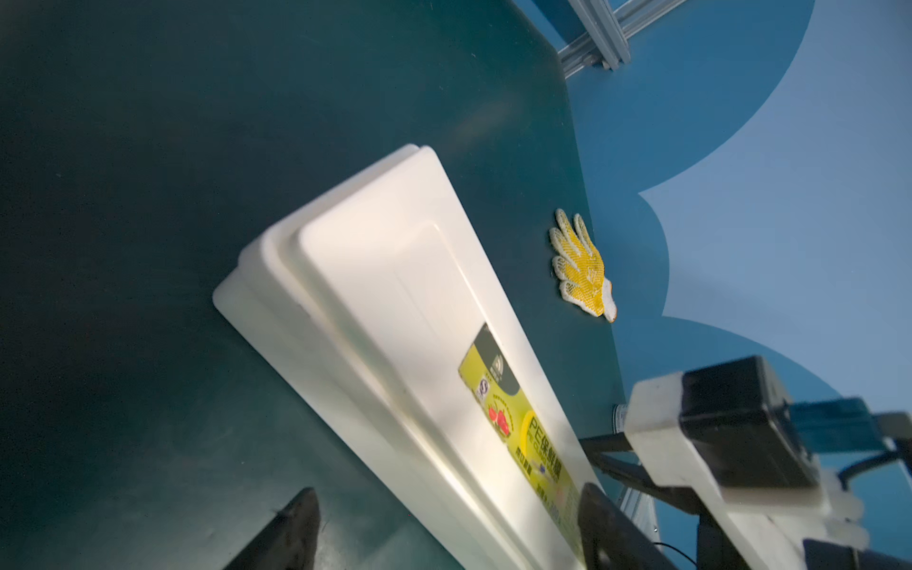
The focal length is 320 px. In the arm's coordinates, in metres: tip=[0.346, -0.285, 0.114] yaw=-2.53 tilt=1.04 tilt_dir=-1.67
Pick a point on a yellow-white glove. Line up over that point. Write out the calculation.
Yellow-white glove: at (577, 264)
Spot straight below the gripper: (299, 442)
Error right in the image: about 0.381 m
Error up in the image: about 0.187 m
Image right, in the arm's axes = (cos(yaw), sin(yaw)) = (cos(-2.53), sin(-2.53)) = (-0.819, -0.574)
Image up, in the arm's axes = (-sin(yaw), cos(yaw)) = (0.574, -0.819)
Move = error right * image right + error up * image up = 0.381 * (-0.819, -0.574) + 0.187 * (0.574, -0.819) = (-0.205, -0.372) m
Goal = tip + move = (0.346, -0.285) + (-0.205, -0.372) = (0.141, -0.657) m
Length of the move = sqrt((-0.205)^2 + (-0.372)^2) = 0.425 m
Already lined up (within 0.02 m)? 0.425 >= 0.02, so no
